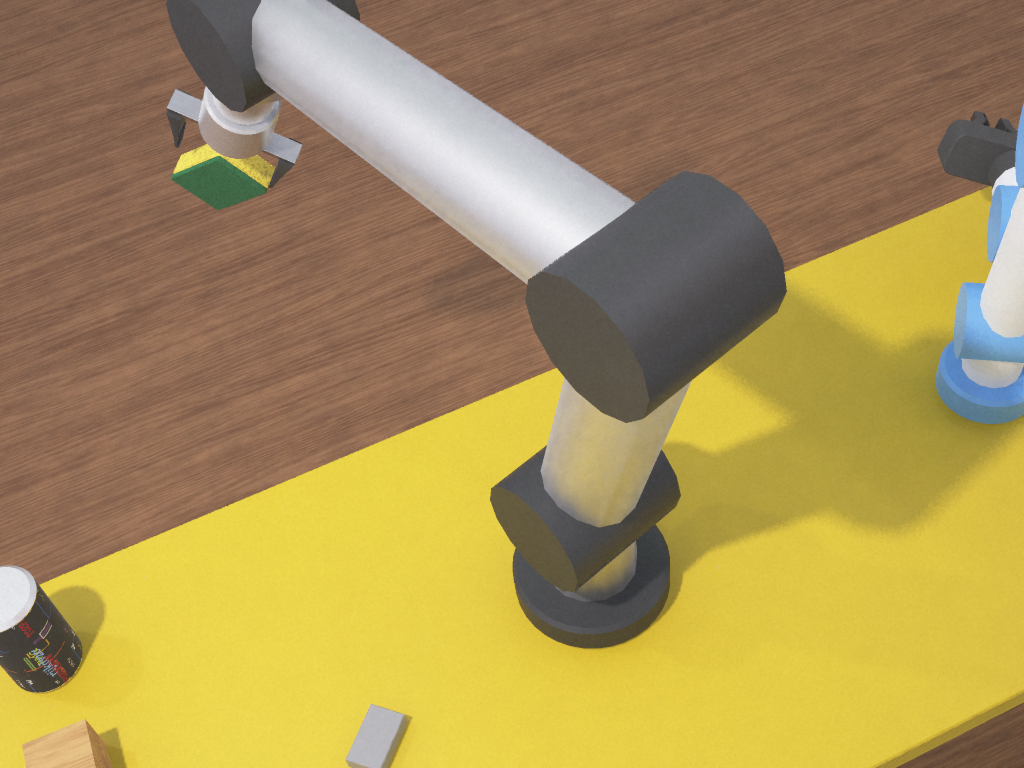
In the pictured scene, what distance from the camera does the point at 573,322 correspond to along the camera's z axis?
0.786 metres

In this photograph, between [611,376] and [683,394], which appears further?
[683,394]

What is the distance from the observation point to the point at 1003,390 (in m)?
1.265

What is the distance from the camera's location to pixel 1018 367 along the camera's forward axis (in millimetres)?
1251

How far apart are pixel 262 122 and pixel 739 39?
1.777 meters

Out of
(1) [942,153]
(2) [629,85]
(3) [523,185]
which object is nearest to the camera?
(3) [523,185]

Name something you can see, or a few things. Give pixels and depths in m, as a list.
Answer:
- can [34,635]: 1.136 m
- block [376,738]: 1.127 m

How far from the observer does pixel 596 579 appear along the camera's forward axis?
1.138 m

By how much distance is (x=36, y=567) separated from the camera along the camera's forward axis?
2.132 m

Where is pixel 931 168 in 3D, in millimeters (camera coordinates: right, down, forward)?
(790, -406, 2496)

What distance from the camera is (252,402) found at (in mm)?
2301

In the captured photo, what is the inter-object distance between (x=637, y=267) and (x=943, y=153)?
69.3 centimetres

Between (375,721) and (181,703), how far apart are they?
18.4 centimetres

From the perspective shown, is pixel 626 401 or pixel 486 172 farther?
pixel 486 172

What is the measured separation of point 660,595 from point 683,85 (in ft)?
5.739

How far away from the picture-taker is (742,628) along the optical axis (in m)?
1.176

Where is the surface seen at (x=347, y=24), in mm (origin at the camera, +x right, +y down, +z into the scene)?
(-125, -273, 1005)

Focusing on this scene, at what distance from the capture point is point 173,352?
7.841 feet
